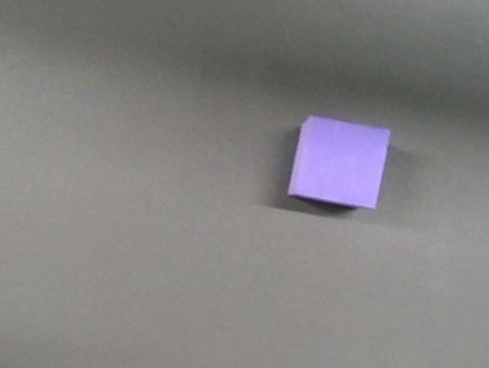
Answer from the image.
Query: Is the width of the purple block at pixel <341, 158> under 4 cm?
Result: no
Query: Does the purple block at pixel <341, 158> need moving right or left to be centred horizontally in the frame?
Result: left
